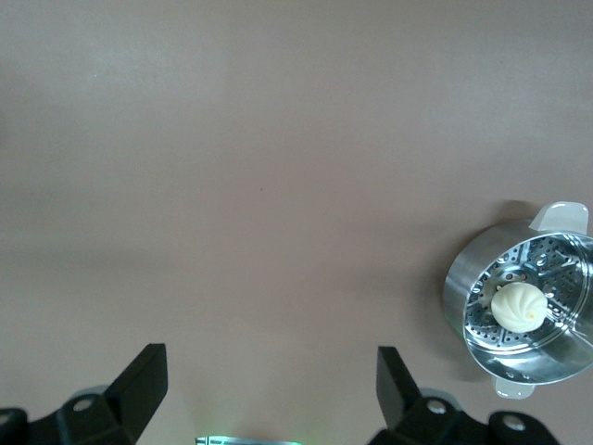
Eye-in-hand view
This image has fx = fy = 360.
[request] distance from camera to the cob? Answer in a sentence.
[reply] No cob in view, so I can't say.
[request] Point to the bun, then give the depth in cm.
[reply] (518,304), 54.1 cm
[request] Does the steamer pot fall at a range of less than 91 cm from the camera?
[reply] yes
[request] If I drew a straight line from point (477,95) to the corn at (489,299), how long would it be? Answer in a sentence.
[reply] I can't see the corn here.
